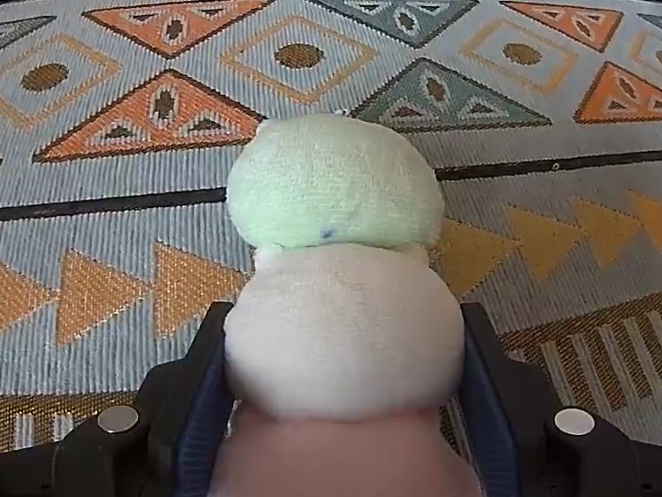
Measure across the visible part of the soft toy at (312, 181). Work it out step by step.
Actual size ≈ 4.8 cm
Endpoints: (227, 182), (435, 180)
Size in pixels = √((435 − 227)² + (182 − 180)²) = 208 px
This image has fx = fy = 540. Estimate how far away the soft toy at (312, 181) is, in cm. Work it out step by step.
Distance from the camera = focal length × actual size / size in pixels = 540 × 4.8 / 208 = 12.5 cm
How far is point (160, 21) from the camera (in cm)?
21.4
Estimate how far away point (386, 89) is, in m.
0.20
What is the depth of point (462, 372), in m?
0.10
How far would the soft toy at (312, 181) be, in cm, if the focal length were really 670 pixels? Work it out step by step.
Distance from the camera = focal length × actual size / size in pixels = 670 × 4.8 / 208 = 15.5 cm
